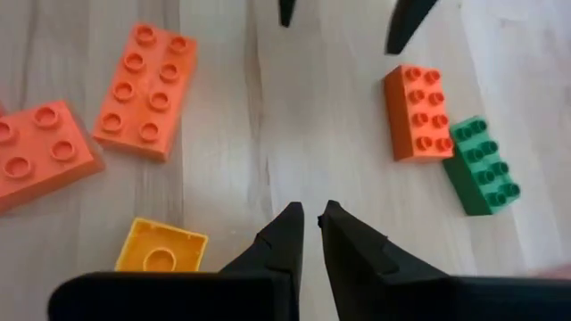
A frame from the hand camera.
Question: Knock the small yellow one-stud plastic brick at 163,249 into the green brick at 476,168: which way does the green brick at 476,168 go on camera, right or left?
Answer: right

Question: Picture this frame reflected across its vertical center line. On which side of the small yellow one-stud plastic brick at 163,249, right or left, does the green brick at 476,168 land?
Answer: left

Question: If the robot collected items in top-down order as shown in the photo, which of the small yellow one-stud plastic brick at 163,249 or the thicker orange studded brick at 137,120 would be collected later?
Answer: the small yellow one-stud plastic brick

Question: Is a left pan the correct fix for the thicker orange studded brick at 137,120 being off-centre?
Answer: yes

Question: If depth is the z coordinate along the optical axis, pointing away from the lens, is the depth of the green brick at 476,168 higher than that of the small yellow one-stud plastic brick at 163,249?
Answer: yes

